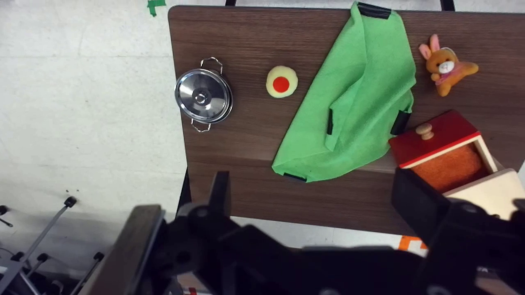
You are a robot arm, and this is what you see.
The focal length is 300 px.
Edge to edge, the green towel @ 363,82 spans 6.3 in.
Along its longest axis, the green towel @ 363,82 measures 12.7 in.
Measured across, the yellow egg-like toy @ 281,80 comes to 2.1 in.
